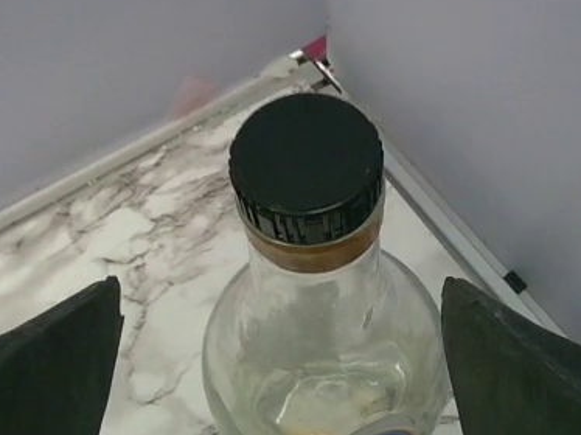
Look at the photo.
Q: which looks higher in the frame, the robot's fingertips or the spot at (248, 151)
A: the spot at (248, 151)
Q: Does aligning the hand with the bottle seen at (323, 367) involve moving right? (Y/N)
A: Y
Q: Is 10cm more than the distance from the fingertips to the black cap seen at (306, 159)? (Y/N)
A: Y
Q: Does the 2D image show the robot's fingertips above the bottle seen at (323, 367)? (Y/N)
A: Y
